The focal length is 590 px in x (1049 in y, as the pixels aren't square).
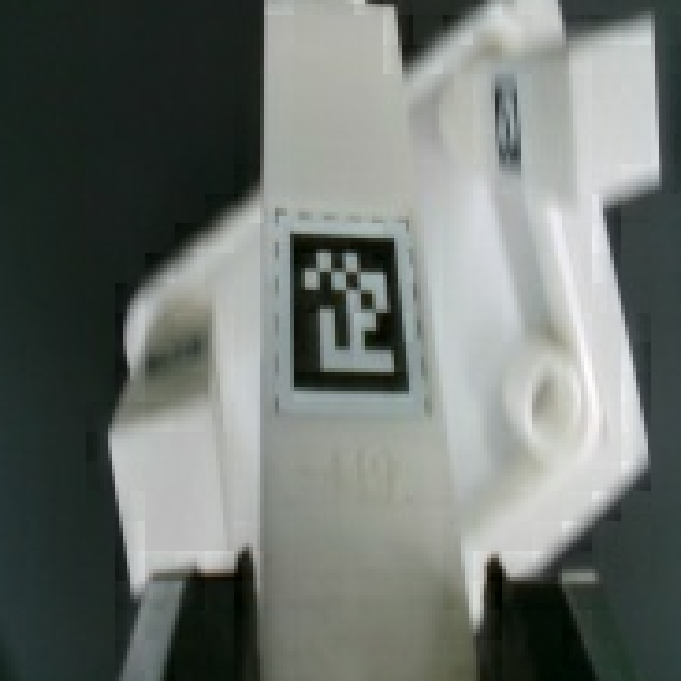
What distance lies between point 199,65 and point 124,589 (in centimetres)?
16.6

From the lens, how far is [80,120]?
0.931 feet

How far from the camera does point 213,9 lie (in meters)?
0.287

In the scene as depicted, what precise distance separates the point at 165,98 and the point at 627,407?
0.269 meters

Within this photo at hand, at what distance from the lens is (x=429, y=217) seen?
32.3cm

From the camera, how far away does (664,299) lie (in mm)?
364

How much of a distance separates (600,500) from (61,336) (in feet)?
0.994

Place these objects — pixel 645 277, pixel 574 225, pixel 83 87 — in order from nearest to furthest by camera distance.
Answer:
1. pixel 83 87
2. pixel 574 225
3. pixel 645 277

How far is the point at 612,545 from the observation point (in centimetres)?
38.4

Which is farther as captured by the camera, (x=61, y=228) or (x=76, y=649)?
(x=76, y=649)

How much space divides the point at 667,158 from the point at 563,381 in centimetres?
10.3

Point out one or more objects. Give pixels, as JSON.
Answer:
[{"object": "tagged desk leg", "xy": [347, 307]}]

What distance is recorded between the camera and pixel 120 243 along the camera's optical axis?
0.972ft

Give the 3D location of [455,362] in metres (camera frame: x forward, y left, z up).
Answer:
(0.339, -0.066, -0.007)

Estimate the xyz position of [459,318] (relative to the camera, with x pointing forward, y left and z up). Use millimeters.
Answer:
(335, -68, 7)

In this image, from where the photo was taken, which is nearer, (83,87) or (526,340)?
(83,87)

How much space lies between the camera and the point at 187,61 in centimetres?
28.8

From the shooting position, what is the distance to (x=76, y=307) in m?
0.297
